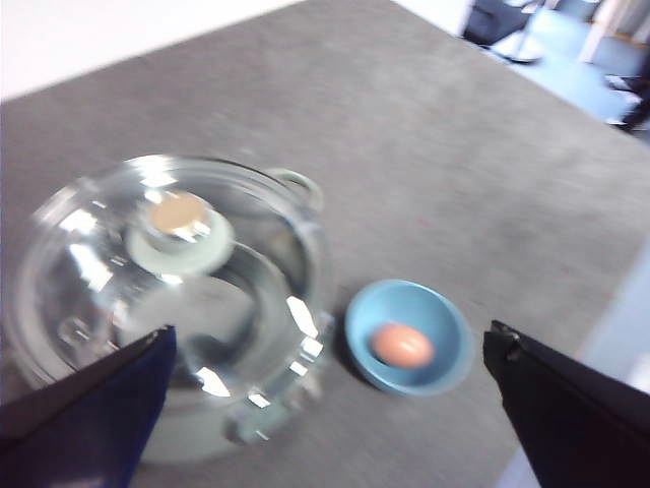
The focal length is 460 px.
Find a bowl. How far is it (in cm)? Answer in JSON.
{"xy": [356, 326], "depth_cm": 47.8}
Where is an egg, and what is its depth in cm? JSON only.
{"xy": [400, 345], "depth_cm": 47.5}
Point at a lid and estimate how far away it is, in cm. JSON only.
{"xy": [92, 273], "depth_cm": 36.5}
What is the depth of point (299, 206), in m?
0.428
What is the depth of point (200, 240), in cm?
33.3
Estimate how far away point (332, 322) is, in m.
0.513
